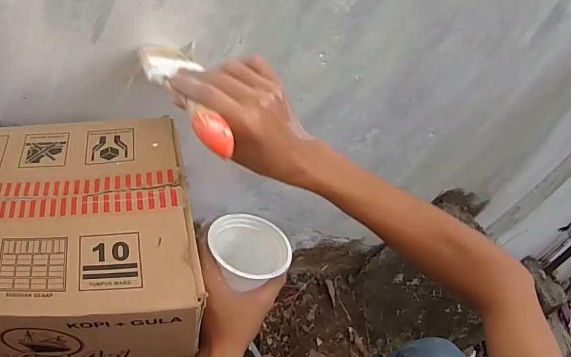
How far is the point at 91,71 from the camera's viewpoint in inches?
16.68

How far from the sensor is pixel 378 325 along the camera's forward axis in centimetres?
91.4

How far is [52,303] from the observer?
0.869 ft

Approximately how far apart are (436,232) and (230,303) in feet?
0.66

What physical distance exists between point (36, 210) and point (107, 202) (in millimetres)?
66

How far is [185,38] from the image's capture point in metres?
0.42

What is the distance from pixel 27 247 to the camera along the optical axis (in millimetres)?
287

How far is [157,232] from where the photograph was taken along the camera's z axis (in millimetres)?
325

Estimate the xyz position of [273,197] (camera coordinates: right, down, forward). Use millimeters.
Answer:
(-20, 33, 718)

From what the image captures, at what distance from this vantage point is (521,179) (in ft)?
3.32

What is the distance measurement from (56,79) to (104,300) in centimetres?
28.2

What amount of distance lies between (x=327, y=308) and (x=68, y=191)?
2.224 feet

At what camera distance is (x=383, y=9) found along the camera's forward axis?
1.535 feet

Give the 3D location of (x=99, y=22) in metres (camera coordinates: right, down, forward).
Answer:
(-0.195, -0.162, 0.380)

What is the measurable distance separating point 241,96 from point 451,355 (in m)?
0.35

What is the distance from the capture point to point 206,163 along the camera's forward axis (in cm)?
62.8

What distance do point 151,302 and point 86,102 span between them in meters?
0.28

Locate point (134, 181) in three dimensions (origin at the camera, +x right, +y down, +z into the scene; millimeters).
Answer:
(-136, 5, 357)
